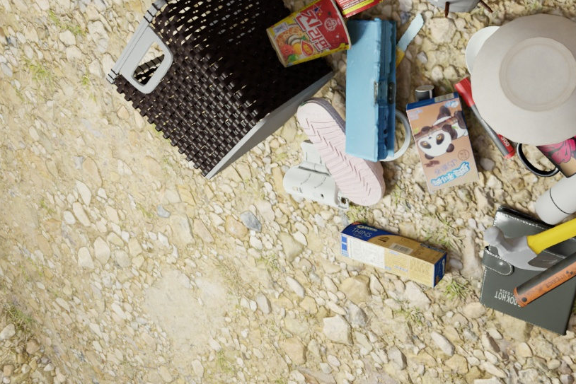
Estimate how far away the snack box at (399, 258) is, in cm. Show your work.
Opposite edges: (340, 236), (444, 271)
Actual size ≈ 20.8 cm
Size in pixels = sqrt((444 - 340)^2 + (271 - 236)^2) = 110 px
Focal length ≈ 650 px
Depth = focal length * actual size / size in pixels = 650 * 20.8 / 110 = 122.9 cm
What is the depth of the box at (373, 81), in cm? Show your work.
Opposite edges: (371, 20), (370, 160)
Actual size ≈ 23.4 cm
Size in pixels = sqrt((371 - 370)^2 + (160 - 20)^2) = 140 px
Depth = focal length * actual size / size in pixels = 650 * 23.4 / 140 = 108.6 cm
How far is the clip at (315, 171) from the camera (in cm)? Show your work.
Opposite edges: (304, 141), (347, 209)
Actual size ≈ 15.5 cm
Size in pixels = sqrt((347 - 304)^2 + (209 - 141)^2) = 80 px
Depth = focal length * actual size / size in pixels = 650 * 15.5 / 80 = 125.9 cm
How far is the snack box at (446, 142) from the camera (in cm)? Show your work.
Opposite edges: (429, 98), (452, 186)
Actual size ≈ 14.8 cm
Size in pixels = sqrt((452 - 429)^2 + (186 - 98)^2) = 91 px
Depth = focal length * actual size / size in pixels = 650 * 14.8 / 91 = 105.7 cm
